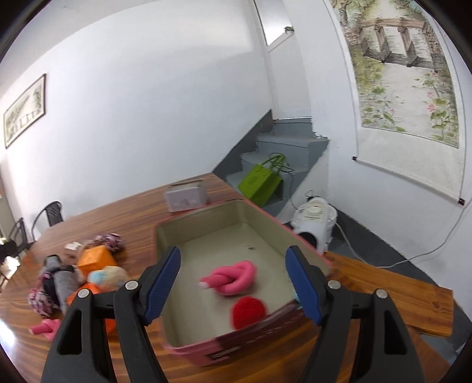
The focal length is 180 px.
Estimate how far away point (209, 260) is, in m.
0.282
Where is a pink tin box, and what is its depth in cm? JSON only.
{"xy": [236, 351], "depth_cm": 12.7}
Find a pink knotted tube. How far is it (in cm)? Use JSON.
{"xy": [232, 278], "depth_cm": 21.8}
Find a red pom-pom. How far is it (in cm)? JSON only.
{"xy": [248, 311], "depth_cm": 14.8}
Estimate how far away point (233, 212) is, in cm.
35.8
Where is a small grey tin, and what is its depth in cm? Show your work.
Location: (186, 200)
Endpoints: (165, 199), (206, 192)
Size in the image = sqrt((206 - 165)^2 + (199 - 192)^2) = 42 px
Actual size ≈ 11.6 cm
Depth = focal length * actual size / size in the image = 180 * 11.6 / 42 = 49.7 cm
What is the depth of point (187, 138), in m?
1.778
